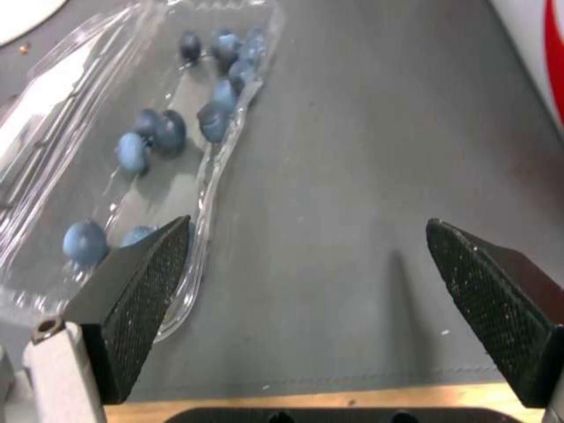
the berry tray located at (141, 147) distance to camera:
0.18 metres
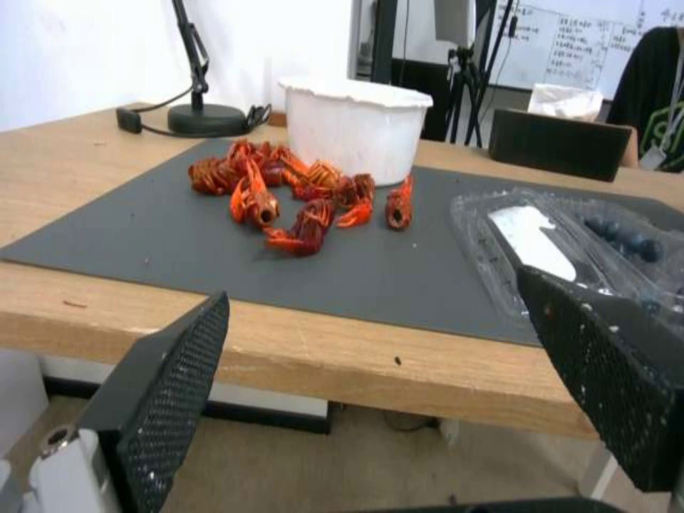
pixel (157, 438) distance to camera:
0.08 metres
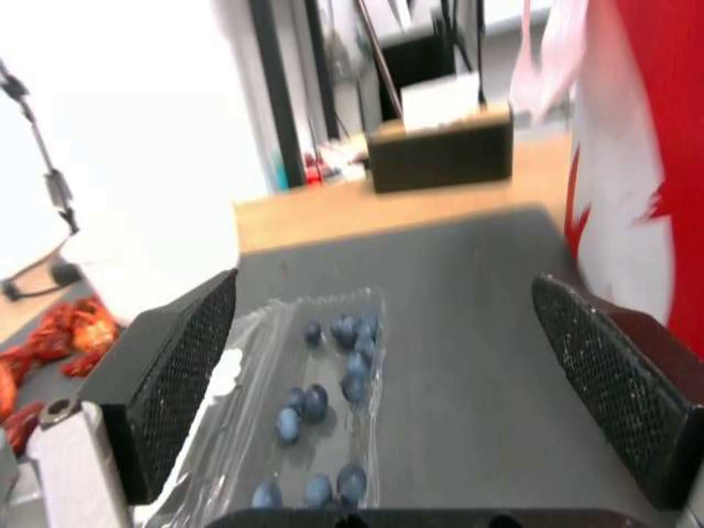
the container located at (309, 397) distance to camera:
0.29 metres
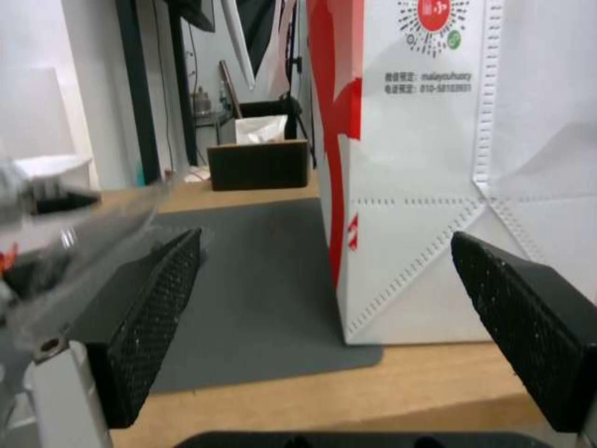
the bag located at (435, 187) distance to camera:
0.21 metres
